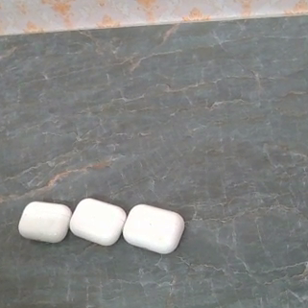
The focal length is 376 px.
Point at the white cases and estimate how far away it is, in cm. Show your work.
Pixel: (99, 221)
Edges: (73, 213), (123, 230)
Size in pixels = sqrt((123 - 73)**2 + (230 - 213)**2) = 53 px
True size ~ 5.8 cm
Depth = focal length * true size / size in pixels = 376 * 5.8 / 53 = 41.1 cm
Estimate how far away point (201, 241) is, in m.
0.376
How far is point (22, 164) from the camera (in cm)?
48.8
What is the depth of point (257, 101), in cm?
43.8
